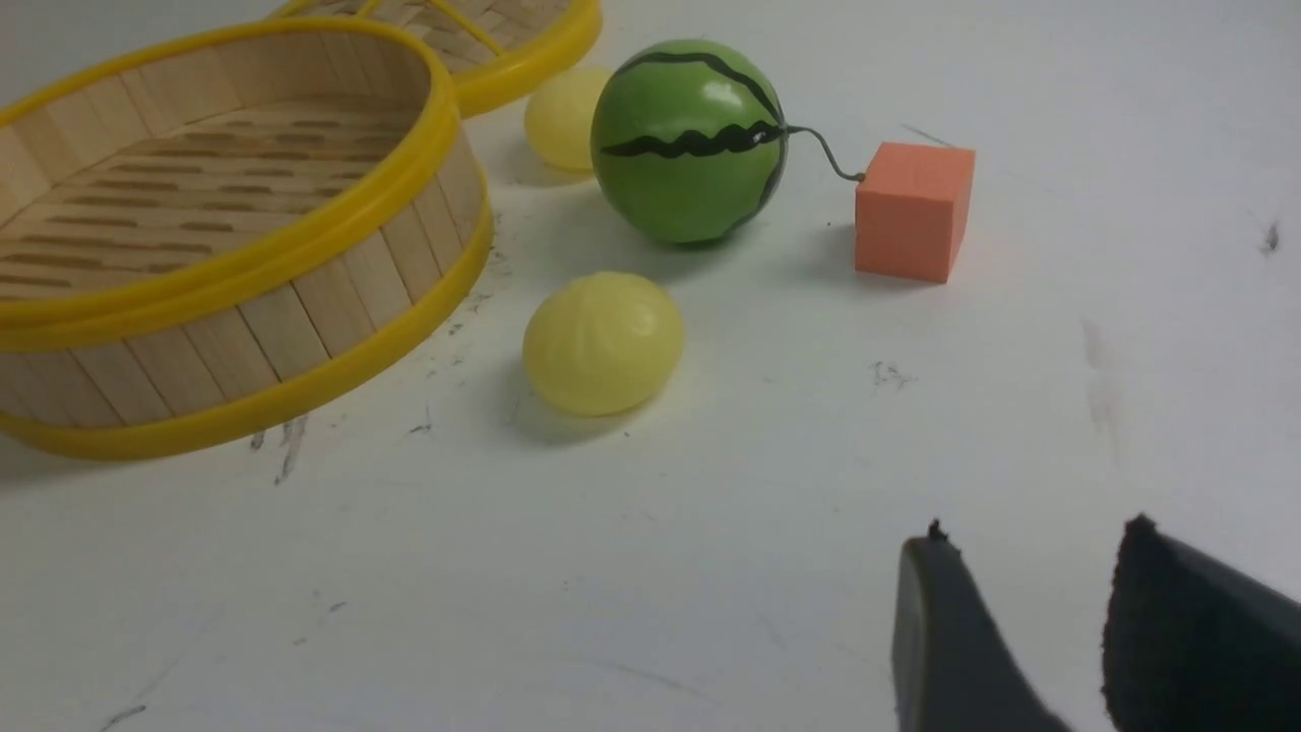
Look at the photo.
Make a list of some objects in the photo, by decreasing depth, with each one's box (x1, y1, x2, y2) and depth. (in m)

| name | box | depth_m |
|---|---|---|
| yellow ball | [524, 67, 612, 172] | 0.410 |
| round bamboo steamer basket | [0, 18, 492, 460] | 0.381 |
| green watermelon | [592, 40, 787, 244] | 0.324 |
| orange block | [855, 142, 976, 284] | 0.316 |
| yellow ball | [522, 272, 685, 417] | 0.292 |

